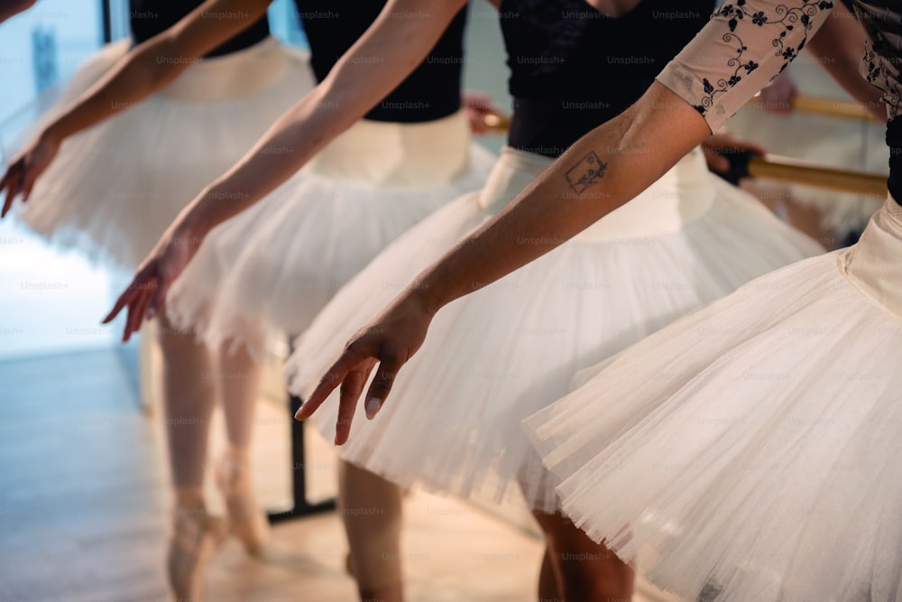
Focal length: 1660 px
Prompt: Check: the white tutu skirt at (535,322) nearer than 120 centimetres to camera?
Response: No.

